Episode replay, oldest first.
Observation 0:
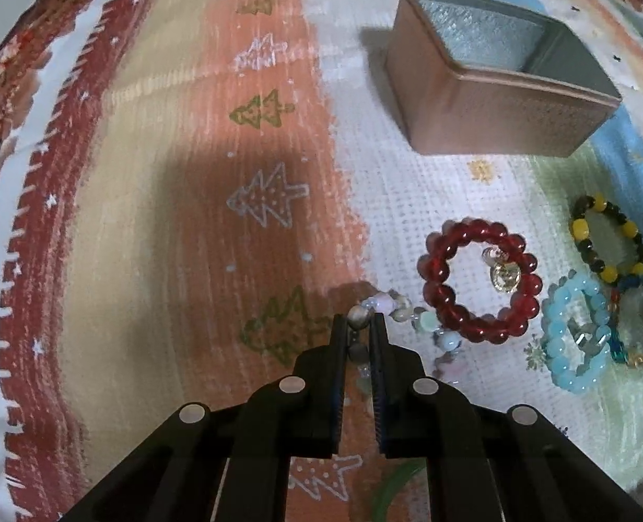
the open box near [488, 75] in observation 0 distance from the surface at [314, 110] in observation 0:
109 mm
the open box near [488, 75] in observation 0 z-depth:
116 mm
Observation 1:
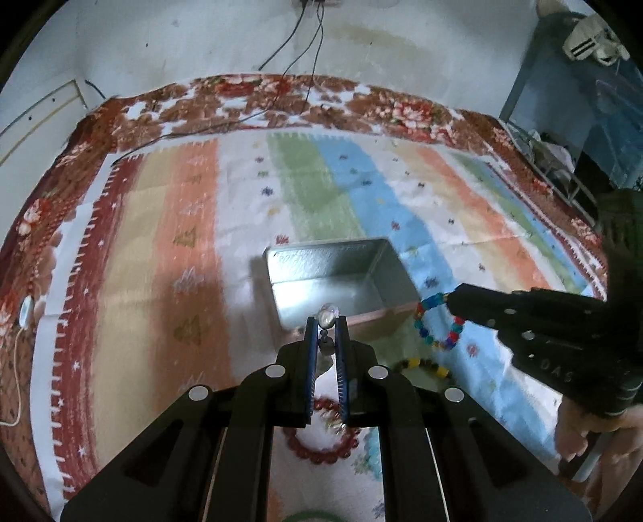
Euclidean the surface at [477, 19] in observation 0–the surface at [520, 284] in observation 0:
187 mm
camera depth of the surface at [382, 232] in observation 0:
161 mm
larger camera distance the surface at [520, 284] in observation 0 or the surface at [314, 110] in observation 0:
The surface at [314, 110] in observation 0
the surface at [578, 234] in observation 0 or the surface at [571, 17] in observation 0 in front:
The surface at [578, 234] in observation 0
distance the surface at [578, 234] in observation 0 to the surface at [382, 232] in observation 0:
140 mm
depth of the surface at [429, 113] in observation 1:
796 mm
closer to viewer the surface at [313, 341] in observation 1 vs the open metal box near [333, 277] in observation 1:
The surface at [313, 341] in observation 1
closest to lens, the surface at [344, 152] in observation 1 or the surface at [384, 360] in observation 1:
The surface at [384, 360] in observation 1
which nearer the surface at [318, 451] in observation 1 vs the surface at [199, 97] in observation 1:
The surface at [318, 451] in observation 1
